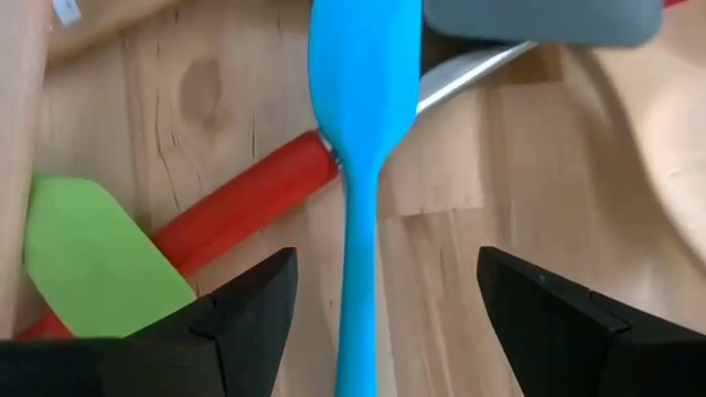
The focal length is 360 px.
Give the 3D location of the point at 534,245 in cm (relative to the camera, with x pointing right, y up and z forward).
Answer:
(7.1, -1.9, 14.5)

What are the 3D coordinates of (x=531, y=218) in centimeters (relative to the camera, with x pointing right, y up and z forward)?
(7.0, -0.8, 14.6)

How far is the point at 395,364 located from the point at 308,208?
69mm

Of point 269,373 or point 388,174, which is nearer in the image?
point 269,373

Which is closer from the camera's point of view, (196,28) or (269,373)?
(269,373)

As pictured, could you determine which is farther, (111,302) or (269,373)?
(111,302)

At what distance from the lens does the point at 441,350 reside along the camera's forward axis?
0.457 ft

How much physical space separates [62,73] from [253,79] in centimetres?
7.8

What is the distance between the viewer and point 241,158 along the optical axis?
0.144 m

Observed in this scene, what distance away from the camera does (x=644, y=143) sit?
0.128 m

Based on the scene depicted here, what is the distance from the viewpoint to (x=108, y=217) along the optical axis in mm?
121

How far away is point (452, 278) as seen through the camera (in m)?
0.142

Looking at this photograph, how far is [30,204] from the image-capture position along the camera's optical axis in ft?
0.389

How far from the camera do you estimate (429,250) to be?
0.470ft

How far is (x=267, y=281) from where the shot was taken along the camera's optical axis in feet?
0.262

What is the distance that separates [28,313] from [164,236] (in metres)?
0.060

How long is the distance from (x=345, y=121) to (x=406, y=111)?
0.022m

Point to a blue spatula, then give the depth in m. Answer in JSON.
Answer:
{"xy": [362, 132], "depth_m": 0.124}
